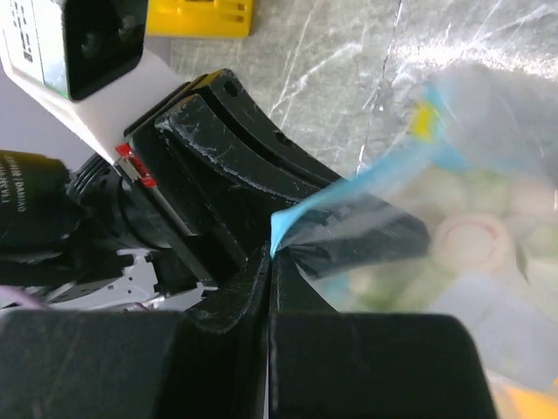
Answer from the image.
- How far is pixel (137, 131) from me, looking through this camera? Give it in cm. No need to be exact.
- It's 13 cm away.
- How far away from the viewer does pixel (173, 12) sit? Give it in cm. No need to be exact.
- Somewhere near 40 cm.
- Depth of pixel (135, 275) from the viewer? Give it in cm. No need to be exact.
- Around 51 cm.
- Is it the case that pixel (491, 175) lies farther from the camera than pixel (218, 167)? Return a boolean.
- True
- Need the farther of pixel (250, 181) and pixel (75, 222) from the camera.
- The farther one is pixel (75, 222).
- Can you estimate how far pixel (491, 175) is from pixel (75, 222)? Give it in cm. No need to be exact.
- I'd say 30 cm.
